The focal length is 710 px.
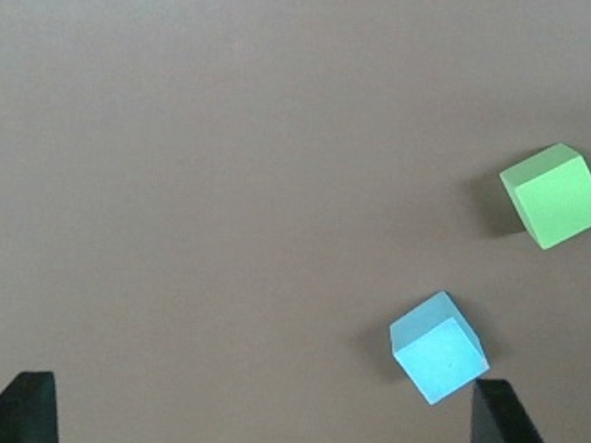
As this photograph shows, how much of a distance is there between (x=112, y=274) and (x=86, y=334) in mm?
69

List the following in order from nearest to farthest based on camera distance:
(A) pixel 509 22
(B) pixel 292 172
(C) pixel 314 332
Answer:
(A) pixel 509 22 < (B) pixel 292 172 < (C) pixel 314 332

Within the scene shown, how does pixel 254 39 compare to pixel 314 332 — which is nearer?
pixel 254 39

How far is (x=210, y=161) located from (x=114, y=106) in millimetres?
100

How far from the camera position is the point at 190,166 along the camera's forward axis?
2.124 ft

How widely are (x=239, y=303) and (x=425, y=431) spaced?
0.22 metres

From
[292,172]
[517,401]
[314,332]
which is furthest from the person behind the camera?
[314,332]

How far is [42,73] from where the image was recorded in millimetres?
631

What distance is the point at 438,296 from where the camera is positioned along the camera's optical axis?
0.66 m

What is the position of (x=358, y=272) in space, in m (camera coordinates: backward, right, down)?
(-0.666, 0.059, 0.046)

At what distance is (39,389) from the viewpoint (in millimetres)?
147

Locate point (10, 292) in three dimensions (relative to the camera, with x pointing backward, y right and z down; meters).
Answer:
(-0.697, -0.275, 0.067)

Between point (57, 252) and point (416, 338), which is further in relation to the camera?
point (57, 252)

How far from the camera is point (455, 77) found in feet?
1.99

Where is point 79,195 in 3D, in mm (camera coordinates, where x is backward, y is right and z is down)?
(-663, -201, -25)

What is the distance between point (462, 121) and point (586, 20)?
0.444 feet

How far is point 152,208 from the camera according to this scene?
66.2 centimetres

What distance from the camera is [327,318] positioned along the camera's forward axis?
681 millimetres

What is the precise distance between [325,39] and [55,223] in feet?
1.00

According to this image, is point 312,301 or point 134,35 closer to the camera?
point 134,35

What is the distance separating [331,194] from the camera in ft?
2.12

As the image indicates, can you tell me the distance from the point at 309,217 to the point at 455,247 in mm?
136

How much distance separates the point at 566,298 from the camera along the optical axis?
0.66 metres
